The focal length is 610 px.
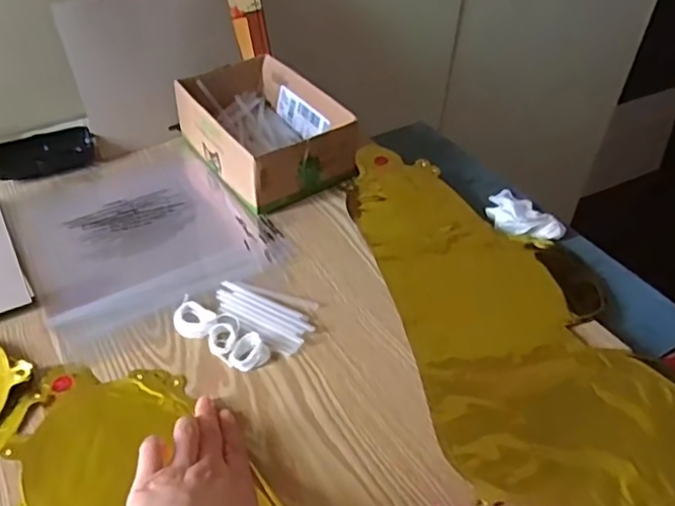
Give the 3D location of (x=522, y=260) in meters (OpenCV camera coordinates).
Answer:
(0.171, 0.007, 0.574)

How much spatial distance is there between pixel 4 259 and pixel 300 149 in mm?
298

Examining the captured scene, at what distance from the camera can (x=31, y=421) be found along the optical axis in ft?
1.403

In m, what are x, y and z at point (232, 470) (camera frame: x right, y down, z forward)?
(-0.068, 0.140, 0.384)

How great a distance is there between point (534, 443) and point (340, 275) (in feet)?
0.705

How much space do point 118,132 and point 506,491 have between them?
550 millimetres

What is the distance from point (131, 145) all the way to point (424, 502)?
1.685ft

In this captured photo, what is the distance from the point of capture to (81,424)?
42.6cm

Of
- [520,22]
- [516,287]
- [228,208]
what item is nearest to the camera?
[516,287]

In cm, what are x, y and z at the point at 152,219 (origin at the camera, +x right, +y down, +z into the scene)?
(-18.9, -3.5, 61.0)

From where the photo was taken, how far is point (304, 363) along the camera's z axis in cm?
48.0

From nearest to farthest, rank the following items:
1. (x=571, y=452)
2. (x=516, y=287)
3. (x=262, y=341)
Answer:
(x=571, y=452), (x=262, y=341), (x=516, y=287)

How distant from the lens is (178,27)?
0.703 m

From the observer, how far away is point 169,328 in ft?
1.635

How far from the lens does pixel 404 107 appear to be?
1.071 metres

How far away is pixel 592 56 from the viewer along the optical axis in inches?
62.49

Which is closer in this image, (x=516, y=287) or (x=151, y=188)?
(x=516, y=287)

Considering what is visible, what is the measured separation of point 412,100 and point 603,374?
2.265 feet

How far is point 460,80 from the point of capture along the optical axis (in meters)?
1.853

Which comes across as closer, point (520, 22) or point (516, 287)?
point (516, 287)

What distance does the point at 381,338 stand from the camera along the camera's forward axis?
50.0 cm

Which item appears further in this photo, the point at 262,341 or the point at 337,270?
the point at 337,270

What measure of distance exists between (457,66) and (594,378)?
1544 mm
